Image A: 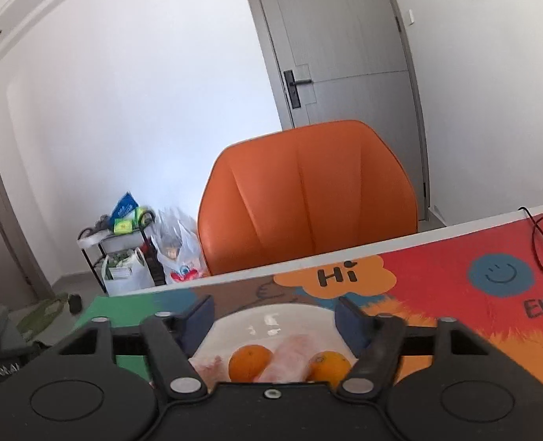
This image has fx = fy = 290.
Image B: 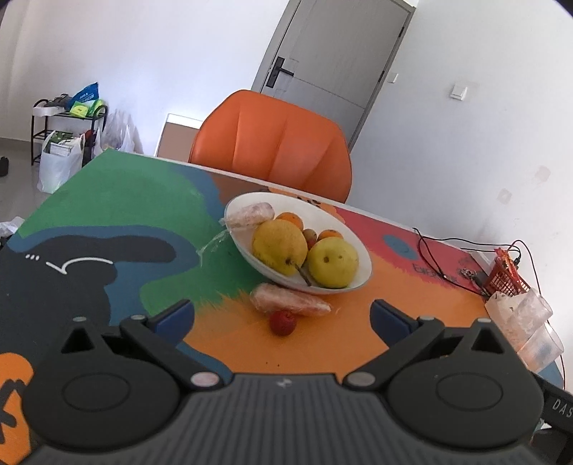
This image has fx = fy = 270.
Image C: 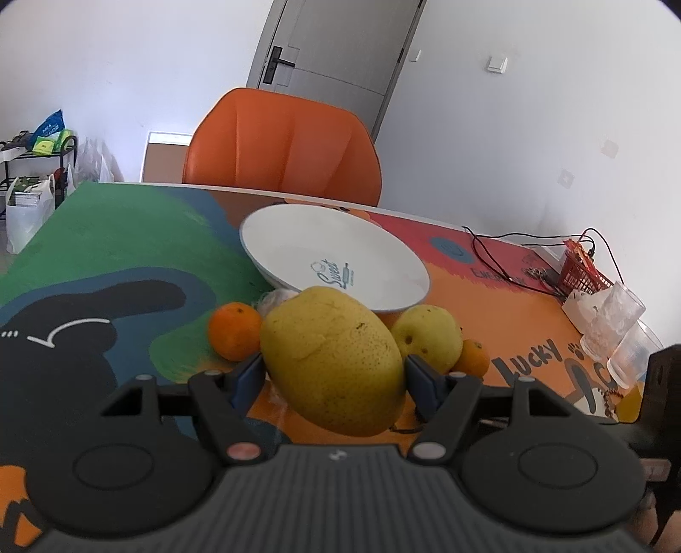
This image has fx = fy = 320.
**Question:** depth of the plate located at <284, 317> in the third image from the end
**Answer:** 0.9 ft.

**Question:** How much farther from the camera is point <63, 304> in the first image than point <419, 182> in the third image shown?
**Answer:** 1.4 ft.

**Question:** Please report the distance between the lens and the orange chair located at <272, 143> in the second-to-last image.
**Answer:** 2.5 ft.

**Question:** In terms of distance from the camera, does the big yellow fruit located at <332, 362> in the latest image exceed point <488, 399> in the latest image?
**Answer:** Yep.

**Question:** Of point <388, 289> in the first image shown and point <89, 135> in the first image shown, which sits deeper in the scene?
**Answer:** Point <89, 135> in the first image shown.

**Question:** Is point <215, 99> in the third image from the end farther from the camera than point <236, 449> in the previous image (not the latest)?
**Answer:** Yep.

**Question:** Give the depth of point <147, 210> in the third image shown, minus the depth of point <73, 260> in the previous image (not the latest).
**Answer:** 0.5 ft.

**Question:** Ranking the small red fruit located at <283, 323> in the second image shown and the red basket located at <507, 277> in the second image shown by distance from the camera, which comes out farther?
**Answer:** The red basket.

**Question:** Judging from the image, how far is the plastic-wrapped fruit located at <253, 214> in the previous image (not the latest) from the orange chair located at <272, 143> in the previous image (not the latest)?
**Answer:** 1.8 ft.

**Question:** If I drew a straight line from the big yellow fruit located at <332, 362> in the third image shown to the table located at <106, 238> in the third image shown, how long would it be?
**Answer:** 1.0 ft.

